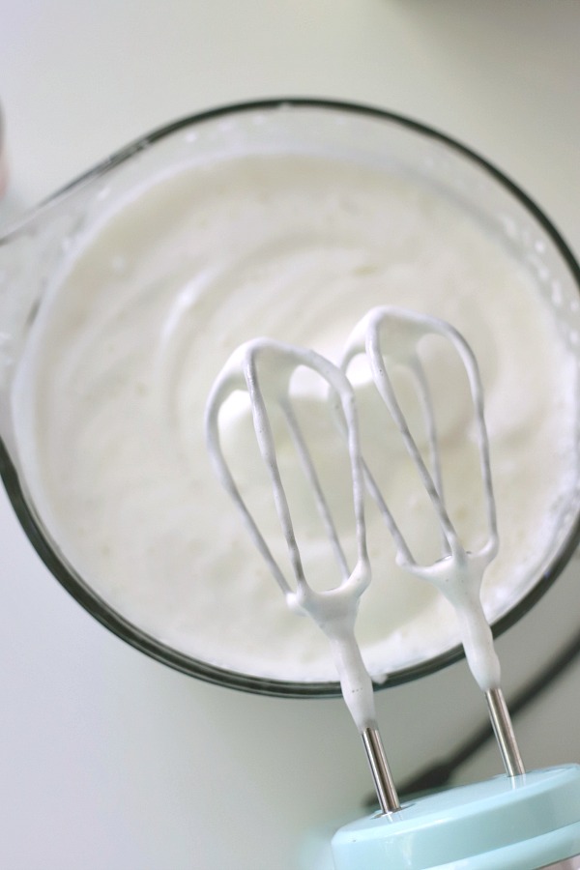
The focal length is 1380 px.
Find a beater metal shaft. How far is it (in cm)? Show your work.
Pixel: (380, 770)
Edge pixels: (367, 728), (391, 812)
Apparent size = sqrt((391 - 367)^2 + (812 - 728)^2) = 87 px
Real size: about 2.5 cm
Distance from the camera = focal length * real size / apparent size = 1380 * 2.5 / 87 = 39.7 cm
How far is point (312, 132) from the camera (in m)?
0.504
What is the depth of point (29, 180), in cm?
51.6
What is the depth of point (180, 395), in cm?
48.9
